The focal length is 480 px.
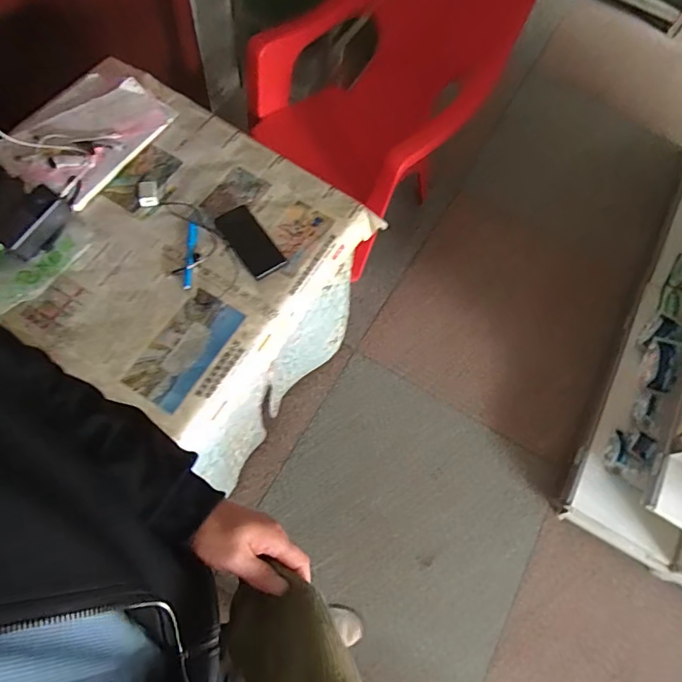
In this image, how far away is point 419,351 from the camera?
1593 mm

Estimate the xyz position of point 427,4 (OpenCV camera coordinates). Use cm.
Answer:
(26.2, -101.4, 143.2)

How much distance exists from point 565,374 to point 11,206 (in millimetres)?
1571

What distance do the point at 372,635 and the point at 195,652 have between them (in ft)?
3.468

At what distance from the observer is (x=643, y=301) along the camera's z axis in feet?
5.301

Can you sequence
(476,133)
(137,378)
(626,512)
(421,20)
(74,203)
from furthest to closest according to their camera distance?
(476,133) > (421,20) > (626,512) > (74,203) > (137,378)

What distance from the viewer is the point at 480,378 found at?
1.575 m

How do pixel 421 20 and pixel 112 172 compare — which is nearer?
pixel 112 172

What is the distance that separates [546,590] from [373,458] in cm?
61.4

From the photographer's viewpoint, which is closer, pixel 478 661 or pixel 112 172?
pixel 112 172

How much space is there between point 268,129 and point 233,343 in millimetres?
941

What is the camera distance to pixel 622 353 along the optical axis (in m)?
1.558

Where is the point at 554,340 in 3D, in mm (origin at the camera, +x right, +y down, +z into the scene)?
(757, -1, 1691)

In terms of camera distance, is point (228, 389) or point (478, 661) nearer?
point (228, 389)

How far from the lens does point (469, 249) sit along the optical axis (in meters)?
1.832

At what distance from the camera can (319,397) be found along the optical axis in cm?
151.7

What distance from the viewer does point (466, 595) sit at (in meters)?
1.354

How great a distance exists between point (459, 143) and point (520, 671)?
1.843m

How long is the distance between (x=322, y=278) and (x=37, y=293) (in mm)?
516

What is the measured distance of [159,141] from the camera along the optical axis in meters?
0.973

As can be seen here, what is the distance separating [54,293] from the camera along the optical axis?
0.833 metres

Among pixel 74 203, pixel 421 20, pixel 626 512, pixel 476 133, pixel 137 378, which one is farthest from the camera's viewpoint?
pixel 476 133

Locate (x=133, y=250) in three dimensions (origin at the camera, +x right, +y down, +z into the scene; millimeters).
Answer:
(-385, -167, 885)
